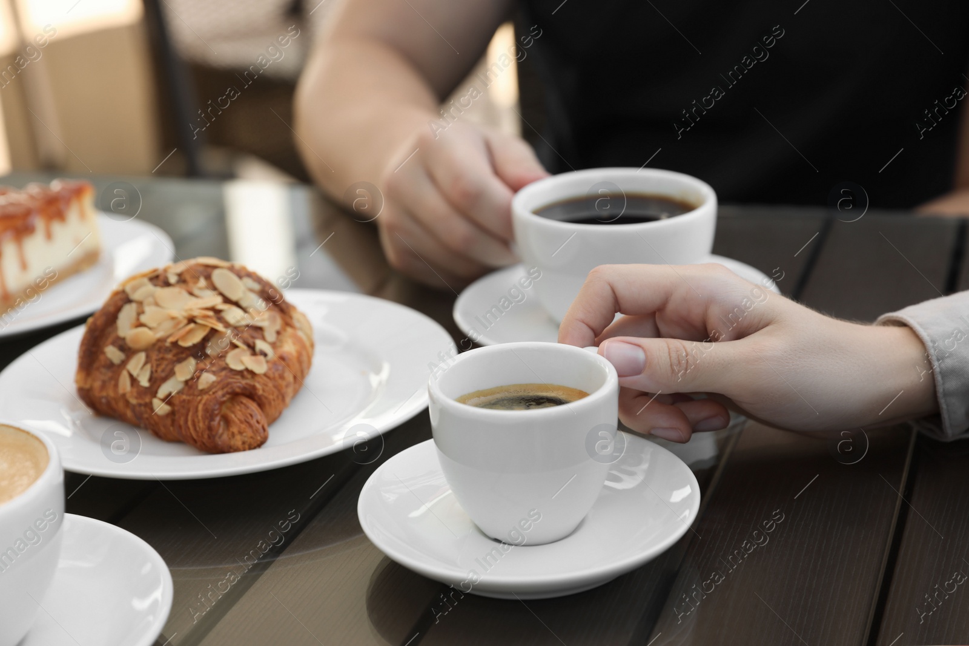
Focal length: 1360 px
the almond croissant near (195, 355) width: 98mm
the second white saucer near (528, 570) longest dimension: 116mm
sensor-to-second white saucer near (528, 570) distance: 461mm
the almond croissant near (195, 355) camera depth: 567mm
